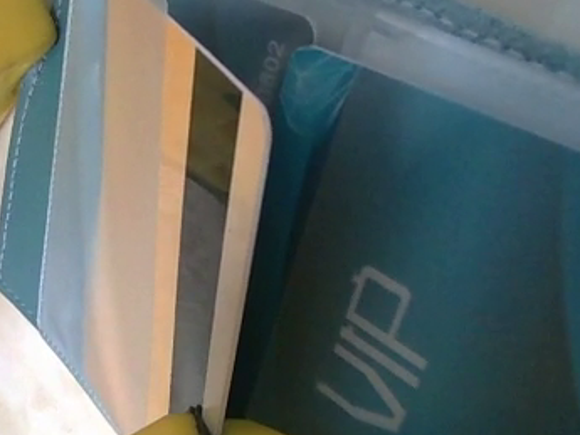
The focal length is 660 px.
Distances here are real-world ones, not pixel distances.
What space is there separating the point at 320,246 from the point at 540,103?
0.031m

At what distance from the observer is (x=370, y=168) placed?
81mm

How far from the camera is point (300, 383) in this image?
3.54 inches

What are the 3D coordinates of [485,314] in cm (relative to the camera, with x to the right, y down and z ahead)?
(2.1, 1.0, 7.4)

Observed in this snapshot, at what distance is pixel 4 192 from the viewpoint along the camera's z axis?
0.154 m

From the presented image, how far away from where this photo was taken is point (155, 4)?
0.099 m

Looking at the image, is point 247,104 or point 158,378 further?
point 158,378

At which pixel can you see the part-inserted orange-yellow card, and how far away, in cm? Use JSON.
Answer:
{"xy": [177, 217], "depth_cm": 9.5}

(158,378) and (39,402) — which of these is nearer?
(158,378)

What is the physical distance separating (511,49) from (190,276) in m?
0.050

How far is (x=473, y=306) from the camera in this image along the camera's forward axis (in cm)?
7.5

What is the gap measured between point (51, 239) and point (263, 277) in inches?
2.63

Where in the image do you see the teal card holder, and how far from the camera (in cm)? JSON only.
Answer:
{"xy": [27, 173], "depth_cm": 14.5}

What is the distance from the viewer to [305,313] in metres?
0.089

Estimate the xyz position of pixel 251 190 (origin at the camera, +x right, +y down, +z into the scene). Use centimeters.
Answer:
(-0.5, -0.3, 8.1)

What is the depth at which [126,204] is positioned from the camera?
0.109 meters

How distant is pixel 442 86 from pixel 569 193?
0.018 meters

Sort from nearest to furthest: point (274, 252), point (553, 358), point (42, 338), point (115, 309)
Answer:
point (553, 358), point (274, 252), point (115, 309), point (42, 338)

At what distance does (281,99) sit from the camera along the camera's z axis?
88 mm
